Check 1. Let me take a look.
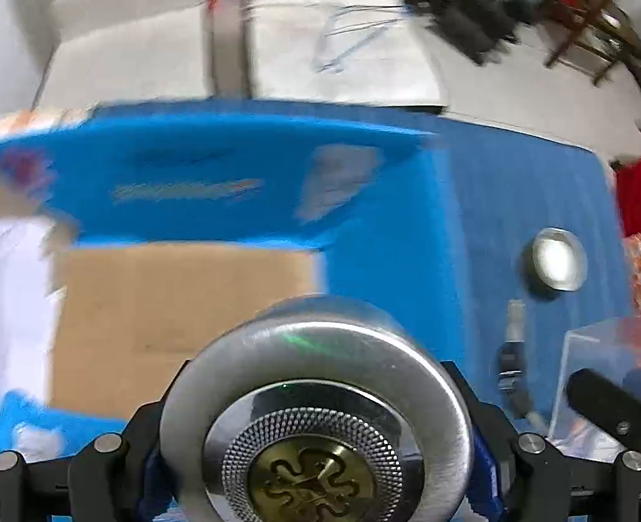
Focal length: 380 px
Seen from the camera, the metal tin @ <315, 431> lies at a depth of 0.072 m.
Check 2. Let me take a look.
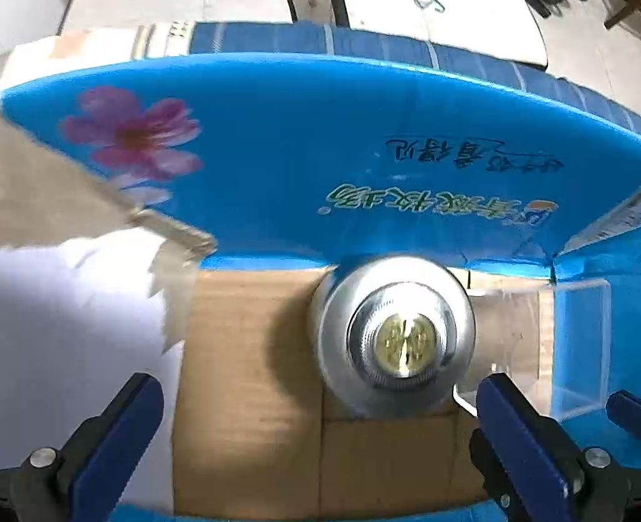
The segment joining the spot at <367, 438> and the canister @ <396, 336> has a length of 0.085 m.
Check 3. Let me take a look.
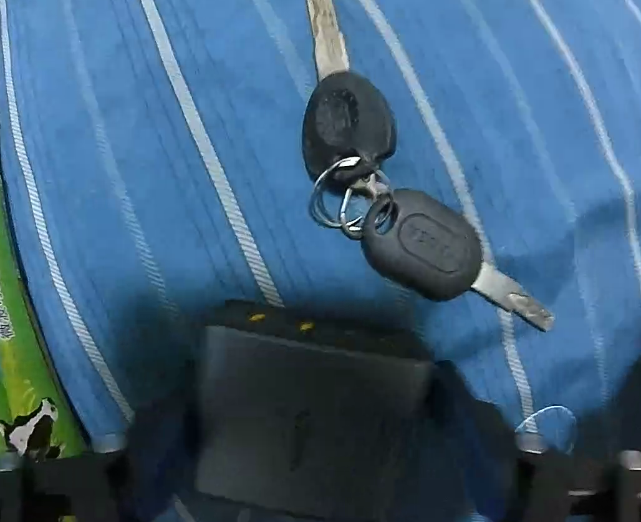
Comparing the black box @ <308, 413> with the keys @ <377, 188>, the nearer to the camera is the black box.
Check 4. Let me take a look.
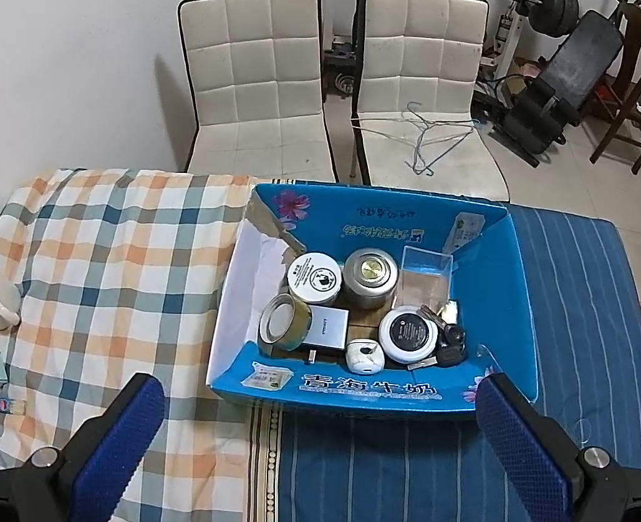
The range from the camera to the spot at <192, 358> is 0.469 m.
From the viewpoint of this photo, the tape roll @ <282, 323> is 0.451 m away.
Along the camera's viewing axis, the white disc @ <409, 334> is 0.460 m out.
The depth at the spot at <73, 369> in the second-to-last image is 0.113 m.
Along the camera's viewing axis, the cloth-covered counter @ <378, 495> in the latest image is 0.390 m out.
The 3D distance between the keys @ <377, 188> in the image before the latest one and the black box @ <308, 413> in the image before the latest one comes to 0.063 m.
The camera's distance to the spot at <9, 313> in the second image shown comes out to 0.097 m.
